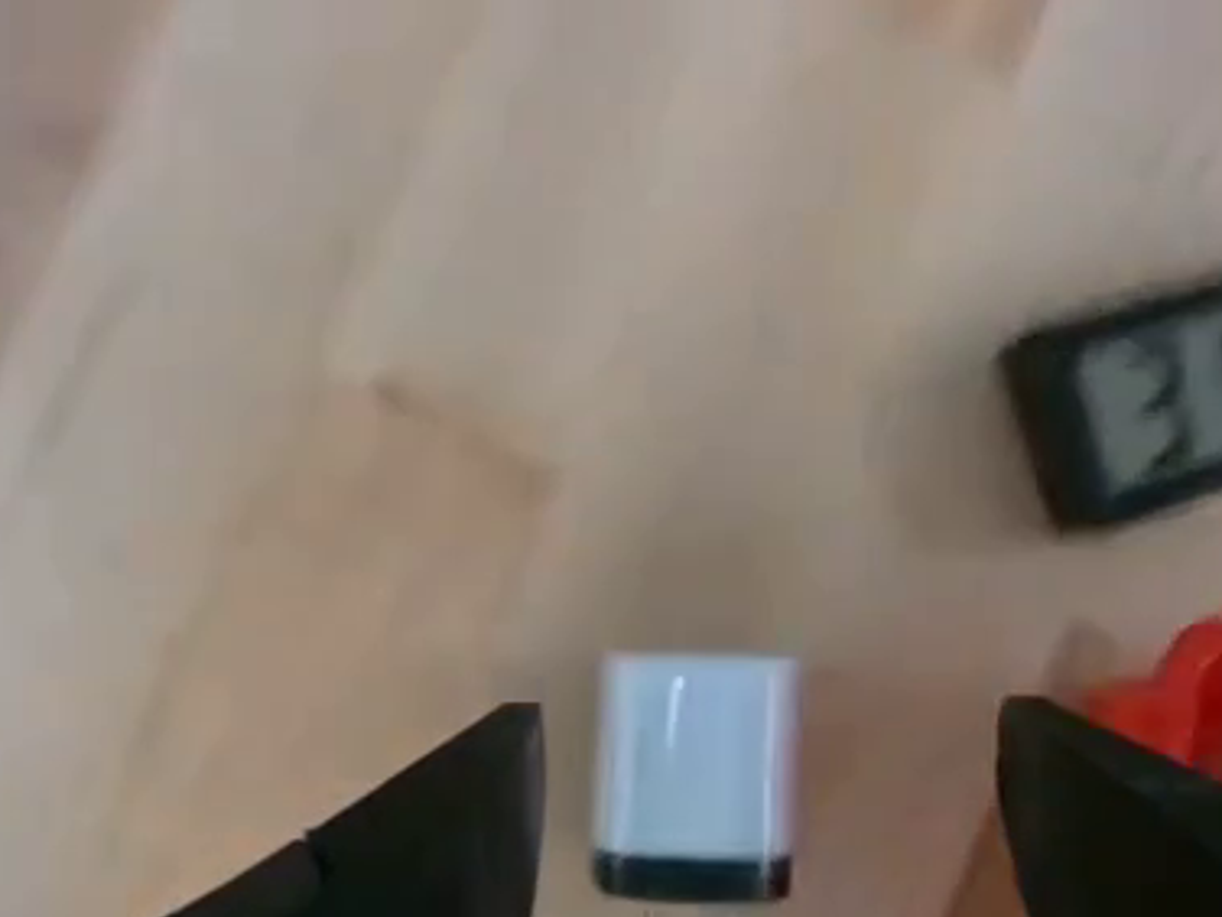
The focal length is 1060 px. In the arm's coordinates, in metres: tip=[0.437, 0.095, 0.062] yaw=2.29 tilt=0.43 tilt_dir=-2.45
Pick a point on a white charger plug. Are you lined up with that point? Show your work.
White charger plug: at (693, 775)
Going straight down, the gripper lands at: (764, 726)
Offset right in the picture ≈ -0.010 m
Offset up in the picture ≈ -0.007 m
Picture right, in the arm's axes = (cos(yaw), sin(yaw)) = (cos(2.29), sin(2.29)) = (-0.659, 0.752)
Picture up, in the arm's axes = (-sin(yaw), cos(yaw)) = (-0.752, -0.659)
Move = offset right * picture right + offset up * picture up = -0.010 * (-0.659, 0.752) + (-0.007) * (-0.752, -0.659) = (0.012, -0.003) m
Goal = tip + move = (0.437, 0.095) + (0.012, -0.003) = (0.449, 0.092) m
Length of the move = sqrt(0.012^2 + (-0.003)^2) = 0.012 m
Lined up (within 0.02 m)? 0.012 < 0.02, so yes
